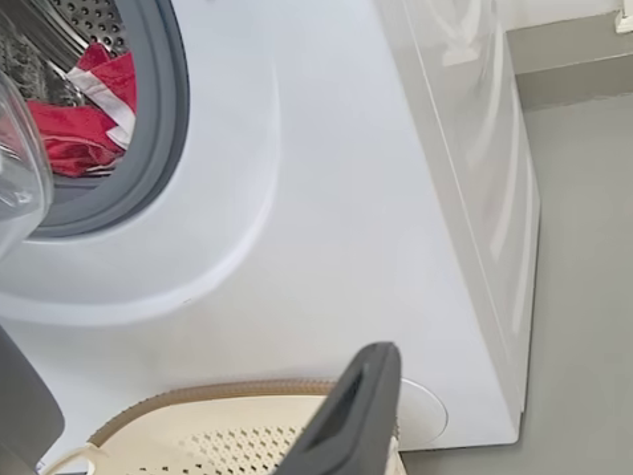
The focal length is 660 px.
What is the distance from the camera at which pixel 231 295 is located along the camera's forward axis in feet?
1.746

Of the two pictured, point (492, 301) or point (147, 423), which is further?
point (147, 423)

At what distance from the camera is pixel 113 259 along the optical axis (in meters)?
0.572

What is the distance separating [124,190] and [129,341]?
14.3 centimetres

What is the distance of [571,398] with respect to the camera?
0.599m

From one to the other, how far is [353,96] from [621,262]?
0.486 metres

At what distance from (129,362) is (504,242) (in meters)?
0.347

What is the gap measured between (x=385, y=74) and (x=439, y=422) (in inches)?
12.37

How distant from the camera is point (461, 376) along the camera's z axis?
1.699 feet

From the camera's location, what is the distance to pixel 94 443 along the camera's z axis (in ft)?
1.973

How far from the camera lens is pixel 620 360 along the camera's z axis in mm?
612

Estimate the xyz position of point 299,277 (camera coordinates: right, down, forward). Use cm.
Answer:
(-1.3, 3.0, 50.3)

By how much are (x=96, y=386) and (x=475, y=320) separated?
0.363 meters

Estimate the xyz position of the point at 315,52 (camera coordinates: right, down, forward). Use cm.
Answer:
(0.1, -10.4, 39.6)

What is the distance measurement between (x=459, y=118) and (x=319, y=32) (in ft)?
0.518

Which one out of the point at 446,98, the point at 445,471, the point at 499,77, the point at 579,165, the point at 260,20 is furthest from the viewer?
the point at 579,165

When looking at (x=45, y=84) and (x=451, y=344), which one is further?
(x=45, y=84)

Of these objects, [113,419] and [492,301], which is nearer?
[492,301]

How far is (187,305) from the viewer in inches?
21.77

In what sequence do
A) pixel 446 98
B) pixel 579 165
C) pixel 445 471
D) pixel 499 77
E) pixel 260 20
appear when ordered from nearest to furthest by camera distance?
pixel 260 20
pixel 446 98
pixel 445 471
pixel 499 77
pixel 579 165

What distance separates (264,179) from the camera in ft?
1.537

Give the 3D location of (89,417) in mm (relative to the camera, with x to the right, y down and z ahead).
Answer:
(-211, 174, 687)

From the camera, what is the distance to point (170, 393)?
0.622 meters
